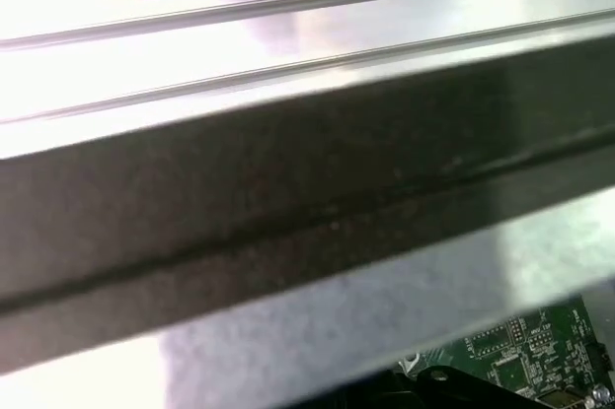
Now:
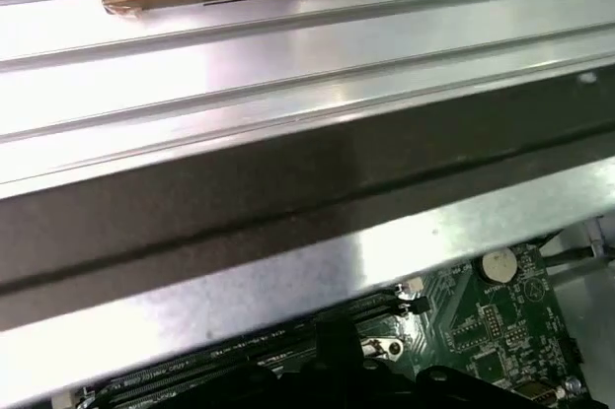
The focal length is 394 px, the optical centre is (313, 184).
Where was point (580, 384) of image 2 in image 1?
[609, 393]
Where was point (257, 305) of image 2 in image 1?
[279, 367]
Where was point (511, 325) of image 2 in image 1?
[535, 329]
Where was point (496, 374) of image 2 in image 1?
[518, 382]
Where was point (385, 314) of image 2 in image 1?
hidden
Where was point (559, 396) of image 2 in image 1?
[588, 407]
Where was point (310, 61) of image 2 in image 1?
[318, 44]
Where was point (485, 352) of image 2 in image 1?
[507, 358]
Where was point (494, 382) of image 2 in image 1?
[516, 391]
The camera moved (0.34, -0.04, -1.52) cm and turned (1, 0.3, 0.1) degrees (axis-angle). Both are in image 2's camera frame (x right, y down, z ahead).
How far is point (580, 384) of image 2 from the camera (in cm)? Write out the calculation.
Match in image 1: (609, 393)
Lens distortion: small
Corrected for the turn = (609, 393) rotated by (-1, -0.3, -0.1) degrees = (609, 401)
Disparity in x = 609 − 580 = 29 px
Pixels from centre = 609 − 313 = 296 px
Depth = (focal length × move right − pixels from centre × move ahead) / disparity = (394 × 0.34 − 296 × (-1.52)) / 29 = (133.96 − (-449.92)) / 29 = 583.88 / 29 = 20.1 cm
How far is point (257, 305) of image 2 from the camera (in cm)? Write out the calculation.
Match in image 1: (279, 367)
Lens distortion: small
Corrected for the turn = (279, 367) rotated by (-1, -0.3, -0.1) degrees = (277, 376)
Disparity in y = 376 − 305 = 71 px
Pixels from centre = 376 − 184 = 192 px
Depth = (focal length × move down − pixels from centre × move ahead) / disparity = (394 × (-0.04) − 192 × (-1.52)) / 71 = (-15.76 − (-291.84)) / 71 = 276.08 / 71 = 3.9 cm
